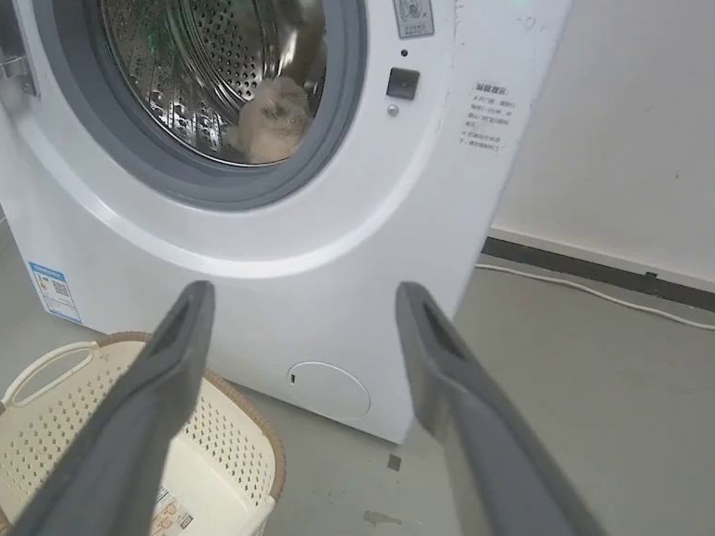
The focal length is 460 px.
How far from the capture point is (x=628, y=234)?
3.074ft

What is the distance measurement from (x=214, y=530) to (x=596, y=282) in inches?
33.88

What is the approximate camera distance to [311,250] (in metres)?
0.484

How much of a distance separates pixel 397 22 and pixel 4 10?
39.5cm

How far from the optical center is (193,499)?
0.539 m

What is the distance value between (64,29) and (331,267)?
0.365 m

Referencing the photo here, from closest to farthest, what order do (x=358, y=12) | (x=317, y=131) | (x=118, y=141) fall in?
(x=358, y=12) → (x=317, y=131) → (x=118, y=141)

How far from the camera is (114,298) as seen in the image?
61.3cm

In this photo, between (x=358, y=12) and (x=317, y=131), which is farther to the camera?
(x=317, y=131)

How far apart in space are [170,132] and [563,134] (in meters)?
0.681

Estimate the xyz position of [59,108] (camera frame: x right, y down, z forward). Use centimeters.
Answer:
(-33.6, -18.2, 46.8)

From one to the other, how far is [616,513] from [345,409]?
14.89 inches

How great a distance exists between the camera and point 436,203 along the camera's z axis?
399 mm

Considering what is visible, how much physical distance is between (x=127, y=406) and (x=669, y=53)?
0.934m

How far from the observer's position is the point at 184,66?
2.482ft

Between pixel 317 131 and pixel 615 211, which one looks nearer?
pixel 317 131

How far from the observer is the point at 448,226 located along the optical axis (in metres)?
0.408

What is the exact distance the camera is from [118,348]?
53.5 cm

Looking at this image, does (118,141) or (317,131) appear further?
(118,141)

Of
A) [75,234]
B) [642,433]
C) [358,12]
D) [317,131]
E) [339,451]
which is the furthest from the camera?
[642,433]

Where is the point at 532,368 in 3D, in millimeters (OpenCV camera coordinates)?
(289, 168, 807)

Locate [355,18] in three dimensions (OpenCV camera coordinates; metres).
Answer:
(-0.002, -0.189, 0.346)

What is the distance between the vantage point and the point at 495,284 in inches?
38.25
